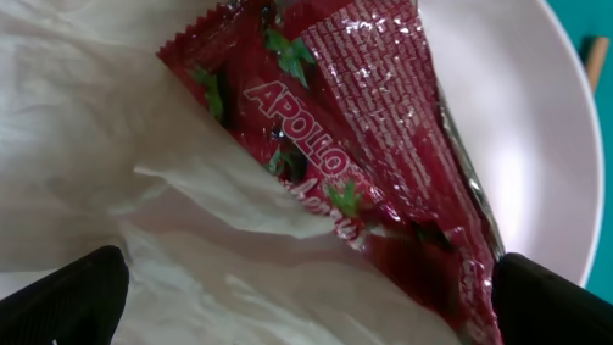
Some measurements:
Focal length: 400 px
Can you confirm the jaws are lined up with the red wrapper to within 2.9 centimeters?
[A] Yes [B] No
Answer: [B] No
